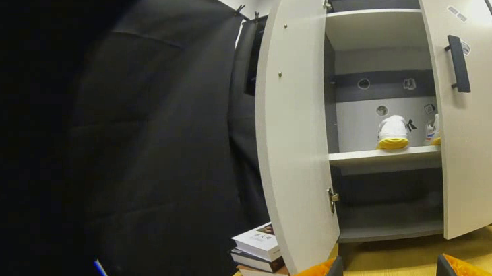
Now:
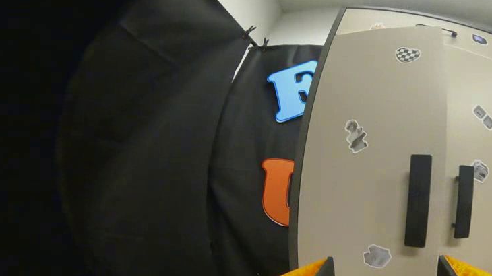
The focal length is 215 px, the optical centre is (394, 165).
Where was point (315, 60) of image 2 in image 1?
hidden
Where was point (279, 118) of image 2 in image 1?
hidden
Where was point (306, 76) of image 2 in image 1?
hidden
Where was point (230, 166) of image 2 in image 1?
[247, 117]
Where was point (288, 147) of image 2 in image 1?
hidden
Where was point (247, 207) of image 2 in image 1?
hidden
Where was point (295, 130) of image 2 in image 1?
hidden
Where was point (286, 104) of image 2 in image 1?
hidden
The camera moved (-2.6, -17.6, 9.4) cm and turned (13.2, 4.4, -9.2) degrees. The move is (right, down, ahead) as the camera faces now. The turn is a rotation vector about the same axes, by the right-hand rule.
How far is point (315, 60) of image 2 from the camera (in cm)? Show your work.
Same point in image 1: hidden, so can't triangulate
Depth ≈ 89.1 cm
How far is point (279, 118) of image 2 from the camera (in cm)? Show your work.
Same point in image 1: hidden, so can't triangulate
Depth ≈ 80.5 cm
